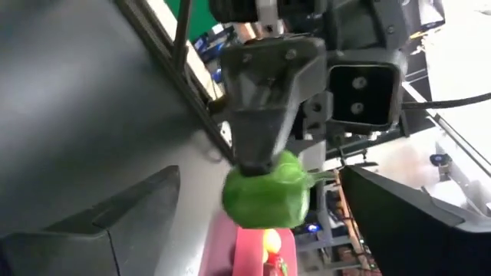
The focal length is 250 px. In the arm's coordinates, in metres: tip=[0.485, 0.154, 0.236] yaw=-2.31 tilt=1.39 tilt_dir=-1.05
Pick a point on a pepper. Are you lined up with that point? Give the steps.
Pepper: pixel (268, 195)
Where the gripper would land if lowered vertically: (268, 178)
Gap right in the picture ≈ -0.009 m
Gap up in the picture ≈ -0.015 m
Picture right, in the arm's axes = (cos(yaw), sin(yaw)) = (cos(-2.31), sin(-2.31)) = (-0.674, -0.739)
Picture up, in the arm's axes = (-sin(yaw), cos(yaw)) = (0.739, -0.674)
Move = gap right × picture right + gap up × picture up = -0.009 × (-0.674, -0.739) + (-0.015) × (0.739, -0.674) = (-0.005, 0.017) m
New position = tip + move = (0.485, 0.154) + (-0.005, 0.017) = (0.480, 0.171) m
Length of the move = √((-0.005)² + 0.017²) = 0.018 m
Lined up (within 0.02 m)? 0.018 < 0.02, so yes
